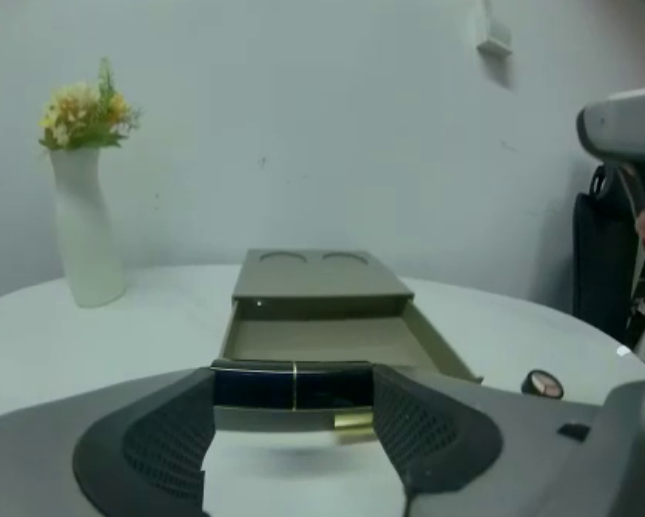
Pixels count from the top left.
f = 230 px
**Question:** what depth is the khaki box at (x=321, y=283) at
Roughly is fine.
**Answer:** Looks like 32 centimeters.

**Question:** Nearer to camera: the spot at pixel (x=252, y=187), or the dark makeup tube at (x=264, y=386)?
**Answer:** Pretty sure it's the dark makeup tube at (x=264, y=386).

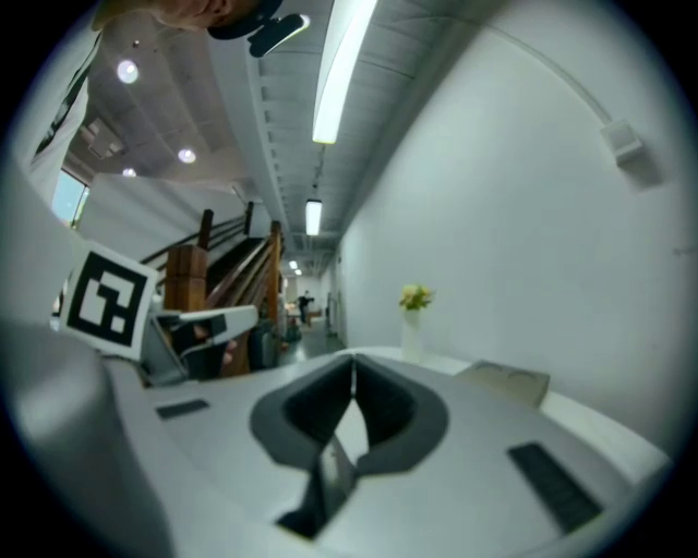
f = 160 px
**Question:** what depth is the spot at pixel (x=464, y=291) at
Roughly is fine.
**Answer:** Looks like 62 centimeters.

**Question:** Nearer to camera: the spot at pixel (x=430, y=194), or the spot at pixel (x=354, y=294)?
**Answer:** Pretty sure it's the spot at pixel (x=430, y=194).

